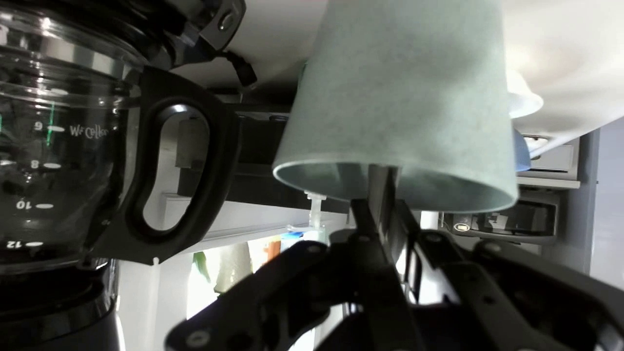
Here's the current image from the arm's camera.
Work out which of the spot at (249, 263) and the grey strip near (384, 187) is closer to the camera.
the grey strip near (384, 187)

What's the range from the camera to the spot at (233, 296) (mm)?
97 mm

How far back from the spot at (240, 85) is the spot at (210, 290) along the optical axis (mm)?
289 mm

Camera-to-spot at (573, 166) range (mm)?
1572 mm

distance camera the spot at (50, 261)
Report lengths in mm.
195 mm

